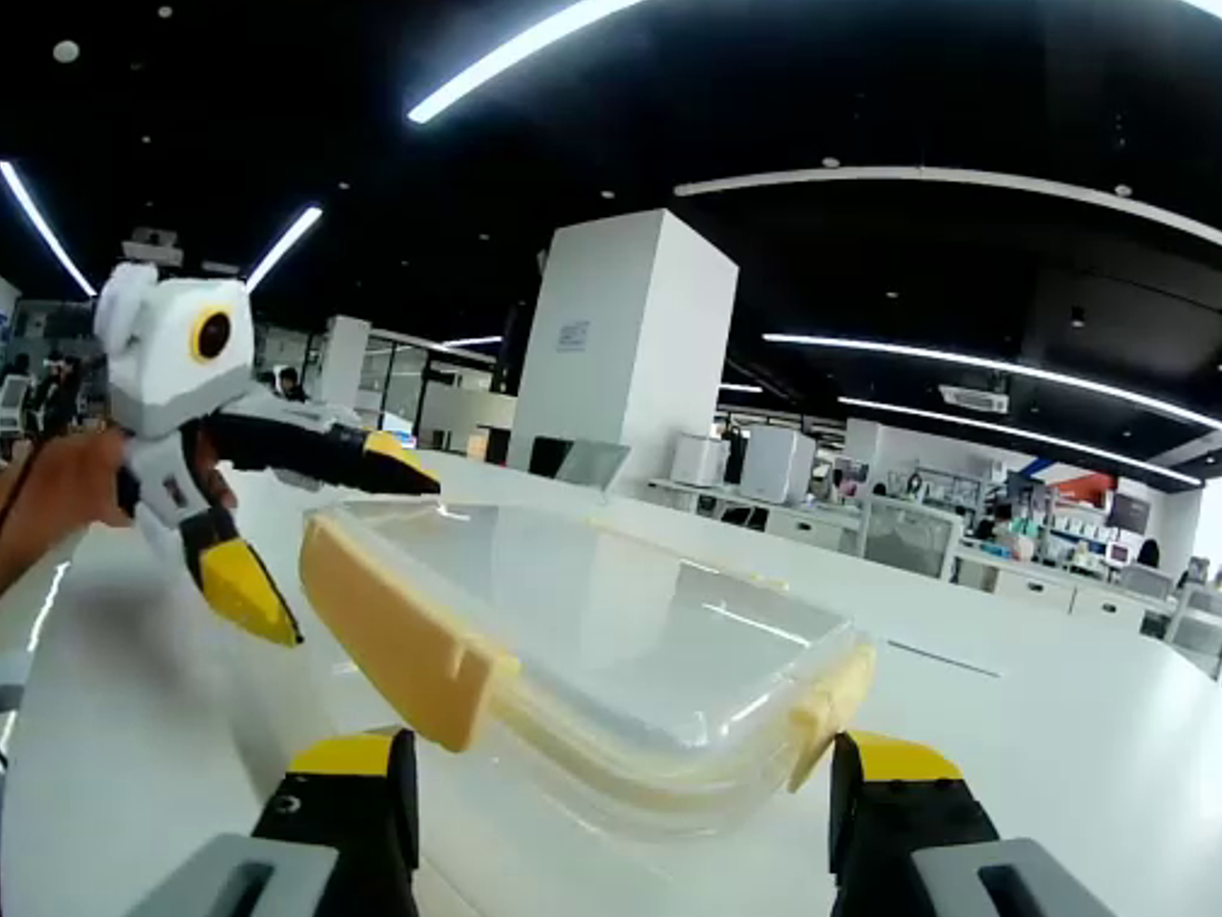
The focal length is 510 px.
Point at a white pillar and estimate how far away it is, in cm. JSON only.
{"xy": [625, 352], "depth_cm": 326.6}
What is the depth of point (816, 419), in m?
5.558
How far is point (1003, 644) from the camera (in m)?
0.481
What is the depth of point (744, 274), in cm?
410.2
